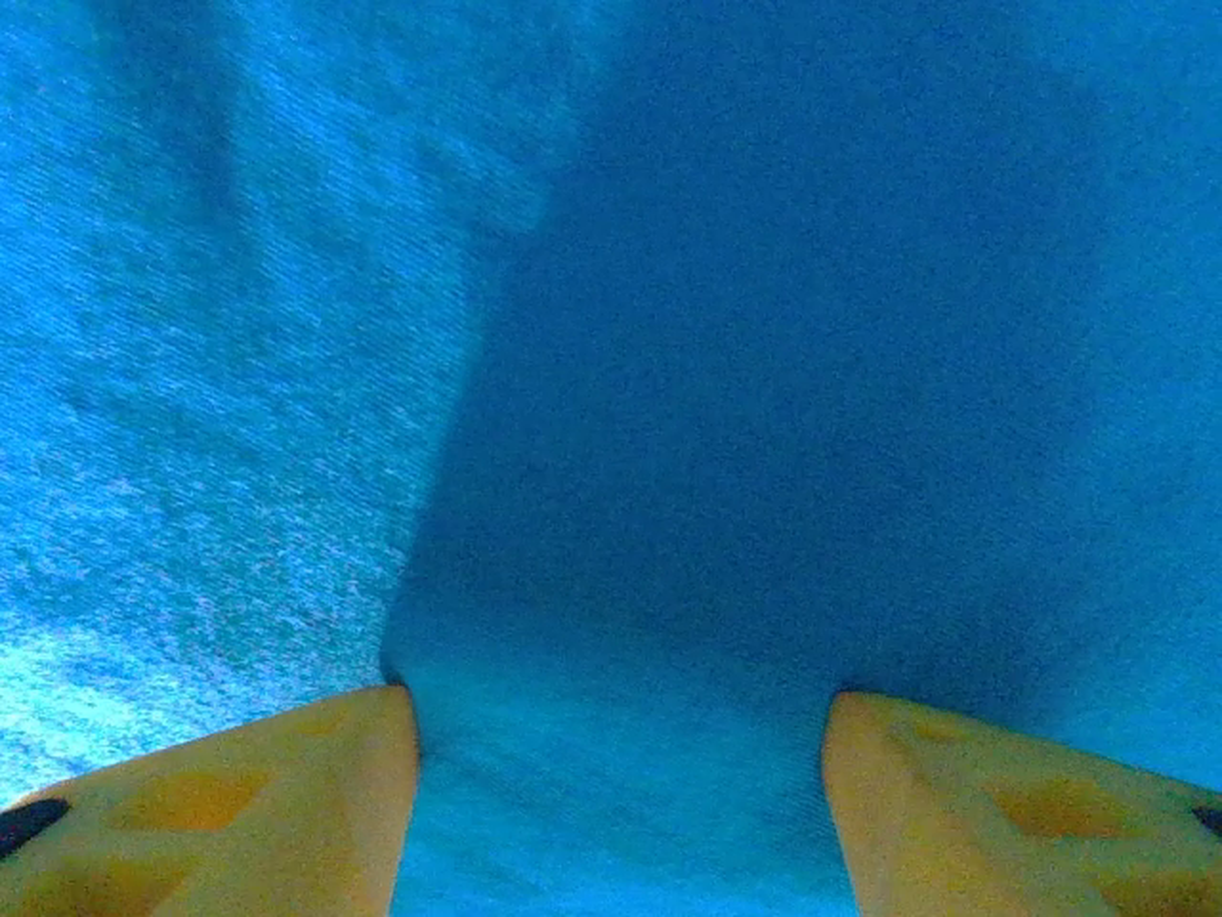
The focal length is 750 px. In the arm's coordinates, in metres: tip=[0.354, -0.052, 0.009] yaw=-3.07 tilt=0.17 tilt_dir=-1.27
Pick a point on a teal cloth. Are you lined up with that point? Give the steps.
Teal cloth: at (764, 383)
Going straight down, the gripper lands at: (621, 730)
Error right in the picture ≈ 0.014 m
Error up in the picture ≈ 0.046 m
Picture right, in the arm's axes = (cos(yaw), sin(yaw)) = (cos(-3.07), sin(-3.07)) = (-0.997, -0.072)
Picture up, in the arm's axes = (-sin(yaw), cos(yaw)) = (0.072, -0.997)
Move = error right · picture right + error up · picture up = 0.014 · (-0.997, -0.072) + 0.046 · (0.072, -0.997) = (-0.011, -0.047) m
Target = tip + move = (0.354, -0.052) + (-0.011, -0.047) = (0.343, -0.099) m
Distance to move = √((-0.011)² + (-0.047)²) = 0.048 m
Lined up (within 0.02 m)? 0.048 ≥ 0.02, so no
